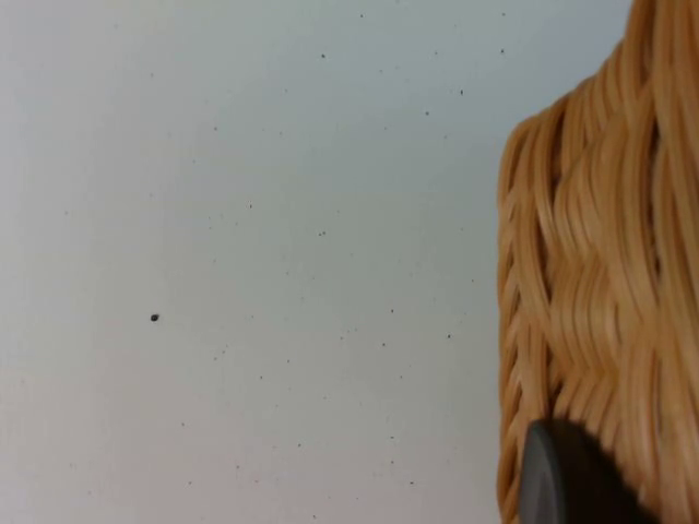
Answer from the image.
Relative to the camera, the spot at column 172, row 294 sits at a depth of 21.9 cm.
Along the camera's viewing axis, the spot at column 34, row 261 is 20.8 cm out.
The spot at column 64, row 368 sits 20.7 cm from the camera.
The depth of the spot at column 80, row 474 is 20.3 cm.
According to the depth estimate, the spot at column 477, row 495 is 22.3 cm from the camera.
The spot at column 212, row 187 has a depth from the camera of 22.8 cm.
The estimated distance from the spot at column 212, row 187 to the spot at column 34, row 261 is 6.0 cm.
